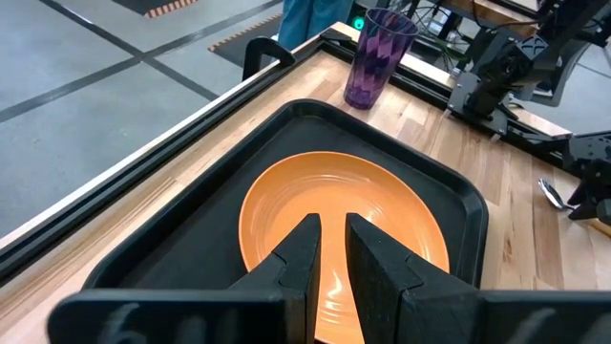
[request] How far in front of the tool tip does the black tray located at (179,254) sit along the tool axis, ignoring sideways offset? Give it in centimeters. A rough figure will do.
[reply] 18 centimeters
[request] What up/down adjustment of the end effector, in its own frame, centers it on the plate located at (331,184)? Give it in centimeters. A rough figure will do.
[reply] 10 centimeters down
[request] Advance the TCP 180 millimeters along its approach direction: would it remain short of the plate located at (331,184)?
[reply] yes
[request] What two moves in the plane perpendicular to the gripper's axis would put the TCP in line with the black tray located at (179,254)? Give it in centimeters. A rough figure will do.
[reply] 15 centimeters to the left; 14 centimeters down
